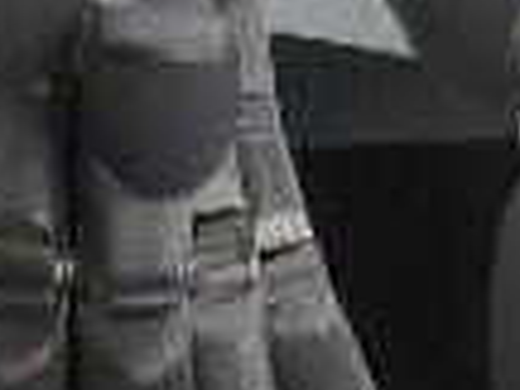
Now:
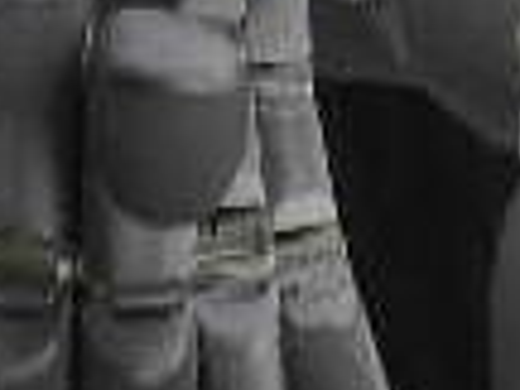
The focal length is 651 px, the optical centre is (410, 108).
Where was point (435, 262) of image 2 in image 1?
[425, 309]
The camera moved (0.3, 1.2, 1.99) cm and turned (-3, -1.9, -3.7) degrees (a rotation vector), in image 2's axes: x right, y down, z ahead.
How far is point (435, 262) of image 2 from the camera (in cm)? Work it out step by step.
Same point in image 1: (425, 309)
Lens distortion: too large to triangulate
Depth ≈ 99.8 cm
